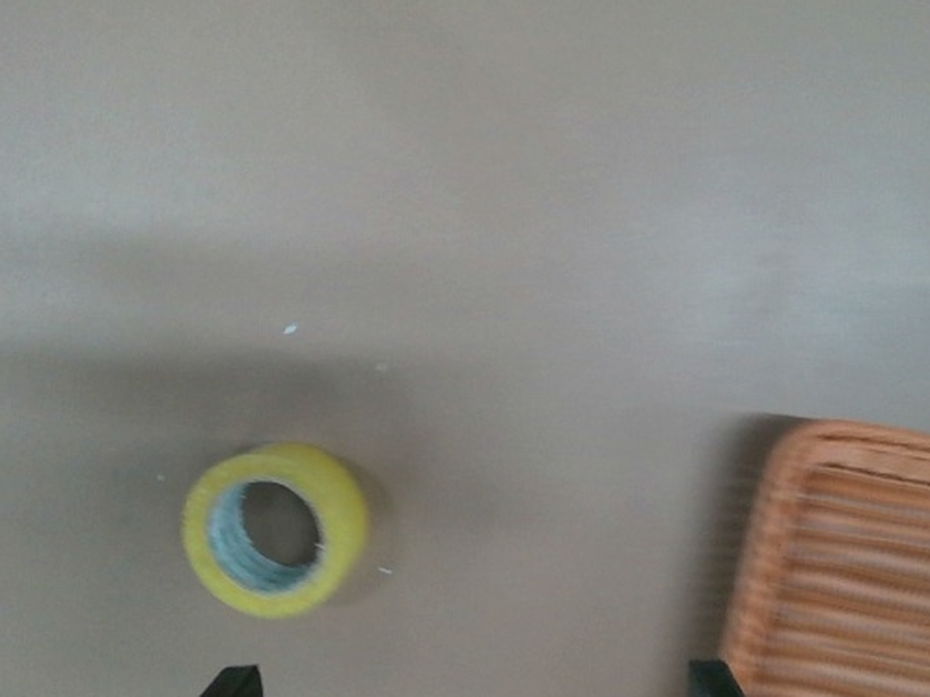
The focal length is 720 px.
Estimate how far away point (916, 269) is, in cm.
46.4
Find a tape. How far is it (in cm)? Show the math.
Position in the image: (265, 587)
Edges: (194, 571), (358, 489)
Size in pixels = √((358 - 194)² + (571 - 489)²) = 183 px
Physical size ≈ 11.8 cm
Distance = focal length · physical size / size in pixels = 720 · 11.8 / 183 = 46.4 cm
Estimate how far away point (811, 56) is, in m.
0.45
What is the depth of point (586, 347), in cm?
48.0
